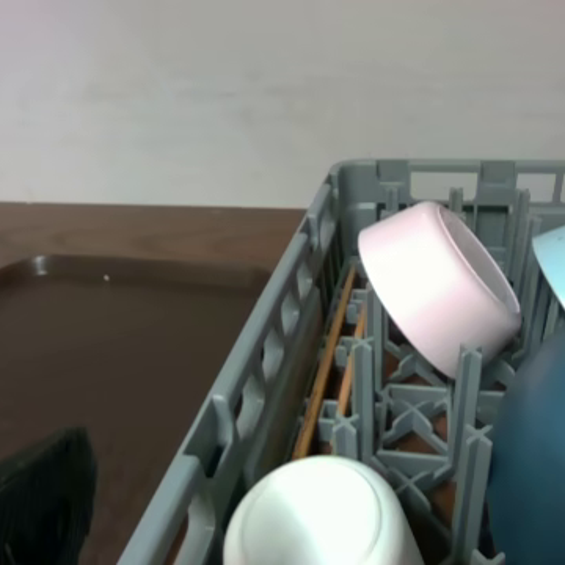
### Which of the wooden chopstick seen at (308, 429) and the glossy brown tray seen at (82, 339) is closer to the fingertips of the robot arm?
The wooden chopstick.

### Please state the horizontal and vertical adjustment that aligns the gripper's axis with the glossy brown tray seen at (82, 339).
Left by 211 mm, then down by 145 mm.

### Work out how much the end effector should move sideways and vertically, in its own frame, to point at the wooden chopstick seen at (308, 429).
Left by 18 mm, then down by 135 mm.

